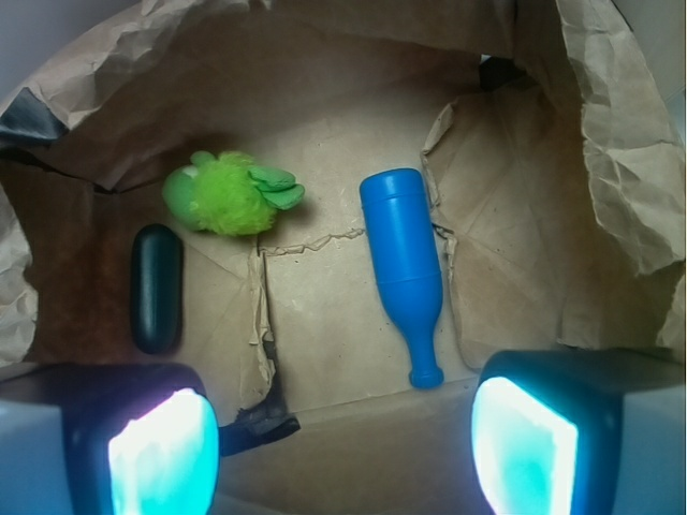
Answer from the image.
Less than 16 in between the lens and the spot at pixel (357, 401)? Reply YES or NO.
YES.
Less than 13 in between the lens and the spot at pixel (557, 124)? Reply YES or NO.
YES.
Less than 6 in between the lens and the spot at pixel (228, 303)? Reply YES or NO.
NO.
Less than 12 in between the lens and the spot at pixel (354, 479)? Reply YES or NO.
YES.
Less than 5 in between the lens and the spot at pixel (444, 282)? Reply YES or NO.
NO.
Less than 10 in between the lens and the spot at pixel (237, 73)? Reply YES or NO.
YES.
